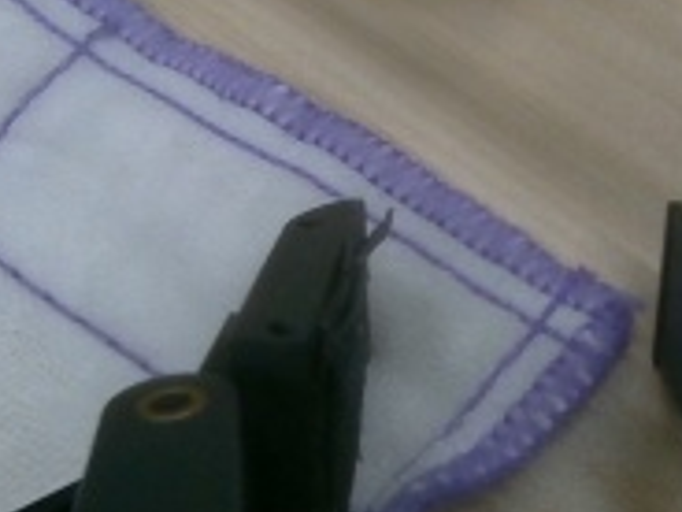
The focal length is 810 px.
Of pixel column 416, row 476 and pixel column 461, row 50, the camera is closer to pixel column 416, row 476.
Of pixel column 224, row 116 and pixel column 353, row 447, the camera is closer to pixel column 353, row 447.
Of pixel column 442, row 31 and pixel column 335, row 291, the camera is closer to pixel column 335, row 291.
The actual distance between pixel column 461, row 50 and pixel column 416, row 476 is close to 7 cm.
The z-distance from the camera to pixel column 50, row 161 is 13 cm.
